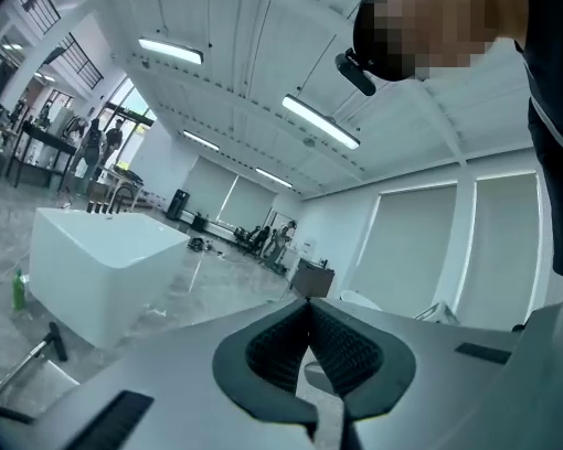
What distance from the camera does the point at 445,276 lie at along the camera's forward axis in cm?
130.8

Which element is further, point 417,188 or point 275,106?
point 275,106

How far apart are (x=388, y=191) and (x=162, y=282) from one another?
353.4 cm

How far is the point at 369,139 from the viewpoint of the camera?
2.189m

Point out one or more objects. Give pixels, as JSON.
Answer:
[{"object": "white bathtub", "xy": [103, 267]}]

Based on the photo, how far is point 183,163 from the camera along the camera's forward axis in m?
4.787

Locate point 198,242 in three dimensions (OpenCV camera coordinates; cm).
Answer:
(-191.1, 39.6, 372.2)

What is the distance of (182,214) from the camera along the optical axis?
4.842 meters

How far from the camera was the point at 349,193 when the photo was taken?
3.793 m

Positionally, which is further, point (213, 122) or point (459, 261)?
point (213, 122)

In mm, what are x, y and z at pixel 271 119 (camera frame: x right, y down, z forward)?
(-220, -1793, 2584)

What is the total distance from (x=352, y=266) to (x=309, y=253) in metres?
1.522

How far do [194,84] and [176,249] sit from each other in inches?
107.82

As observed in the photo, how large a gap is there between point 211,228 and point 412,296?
5.042 m

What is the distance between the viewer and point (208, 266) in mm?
2984

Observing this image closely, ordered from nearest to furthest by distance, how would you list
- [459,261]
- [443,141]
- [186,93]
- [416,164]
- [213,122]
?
[459,261], [443,141], [416,164], [186,93], [213,122]

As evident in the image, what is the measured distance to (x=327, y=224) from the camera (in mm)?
4182

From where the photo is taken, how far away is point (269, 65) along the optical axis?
164.6cm
